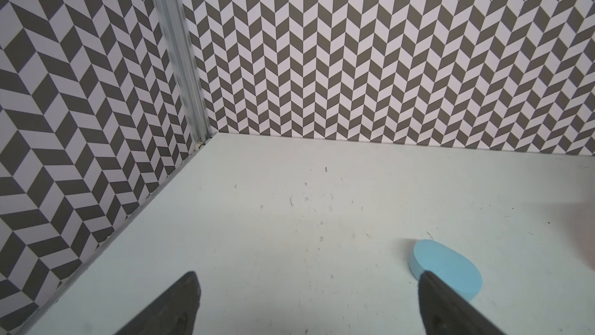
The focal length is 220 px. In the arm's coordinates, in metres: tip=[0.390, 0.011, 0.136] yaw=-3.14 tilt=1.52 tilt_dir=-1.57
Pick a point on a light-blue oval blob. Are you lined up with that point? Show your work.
Light-blue oval blob: pixel (443, 265)
Where the gripper would land if it went straight down: below the image
Offset right in the image ≈ 0.148 m
Offset up in the image ≈ 0.081 m
Image right, in the arm's axes = (cos(yaw), sin(yaw)) = (cos(-3.14), sin(-3.14)) = (-1.000, -0.002)
Image up, in the arm's axes = (-sin(yaw), cos(yaw)) = (0.002, -1.000)
Move = offset right × image right + offset up × image up = 0.148 × (-1.000, -0.002) + 0.081 × (0.002, -1.000) = (-0.148, -0.081) m
Target = tip + move = (0.390, 0.011) + (-0.148, -0.081) = (0.242, -0.070) m
Distance to move = √((-0.148)² + (-0.081)²) = 0.169 m
Lined up (within 0.02 m)? 0.169 ≥ 0.02, so no
